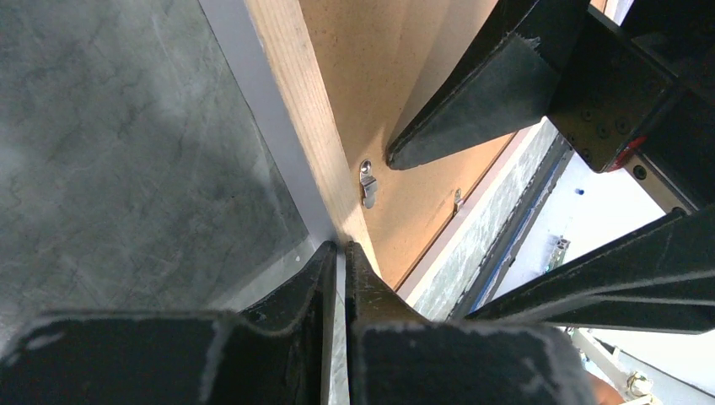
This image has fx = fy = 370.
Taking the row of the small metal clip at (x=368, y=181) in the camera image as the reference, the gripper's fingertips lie below it.
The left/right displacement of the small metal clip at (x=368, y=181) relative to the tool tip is 1.1 centimeters right.
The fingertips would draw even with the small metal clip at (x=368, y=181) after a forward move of 2.7 centimeters.
